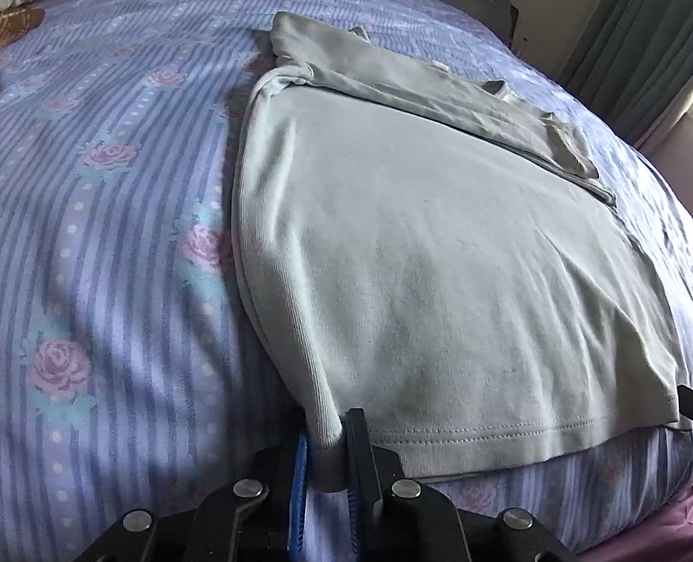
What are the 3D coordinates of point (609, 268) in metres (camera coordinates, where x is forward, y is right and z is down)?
(0.210, 0.188, -0.016)

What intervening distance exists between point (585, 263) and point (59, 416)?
27.8 cm

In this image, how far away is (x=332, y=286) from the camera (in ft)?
0.410

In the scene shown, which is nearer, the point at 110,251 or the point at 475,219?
the point at 110,251

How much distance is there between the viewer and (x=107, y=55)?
0.602 ft

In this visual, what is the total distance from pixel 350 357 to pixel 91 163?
130 millimetres

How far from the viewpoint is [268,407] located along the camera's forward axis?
0.103 m

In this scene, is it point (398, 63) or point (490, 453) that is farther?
point (398, 63)

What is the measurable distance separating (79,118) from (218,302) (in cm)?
13.2

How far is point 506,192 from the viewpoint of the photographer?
208mm

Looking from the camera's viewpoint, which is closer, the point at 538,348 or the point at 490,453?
the point at 490,453

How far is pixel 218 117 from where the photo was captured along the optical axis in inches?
6.22

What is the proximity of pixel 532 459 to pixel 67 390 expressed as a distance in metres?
0.175

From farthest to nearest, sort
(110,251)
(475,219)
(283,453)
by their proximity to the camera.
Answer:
1. (475,219)
2. (110,251)
3. (283,453)

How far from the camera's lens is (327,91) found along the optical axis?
21.0 cm

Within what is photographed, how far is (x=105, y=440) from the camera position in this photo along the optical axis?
8.2 centimetres

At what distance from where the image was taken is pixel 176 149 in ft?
0.445

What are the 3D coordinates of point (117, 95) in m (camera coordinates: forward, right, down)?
(0.150, -0.121, -0.107)

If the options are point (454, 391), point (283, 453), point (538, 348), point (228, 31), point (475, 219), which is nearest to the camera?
point (283, 453)

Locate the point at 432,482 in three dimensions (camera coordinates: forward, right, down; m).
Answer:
(0.113, 0.032, 0.071)

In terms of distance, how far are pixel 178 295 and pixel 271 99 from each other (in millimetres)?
133

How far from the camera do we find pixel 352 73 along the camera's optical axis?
233 millimetres

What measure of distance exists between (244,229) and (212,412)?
0.205ft
